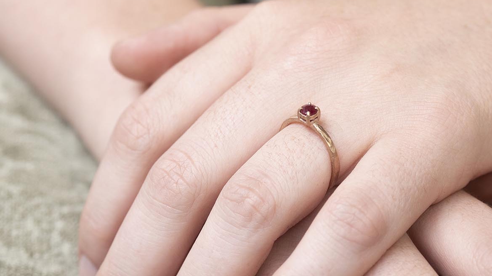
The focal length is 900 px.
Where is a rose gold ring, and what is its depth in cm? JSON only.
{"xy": [313, 123], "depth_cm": 19.5}
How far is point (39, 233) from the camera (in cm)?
21.6
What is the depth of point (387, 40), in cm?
21.1
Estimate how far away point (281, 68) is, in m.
0.205
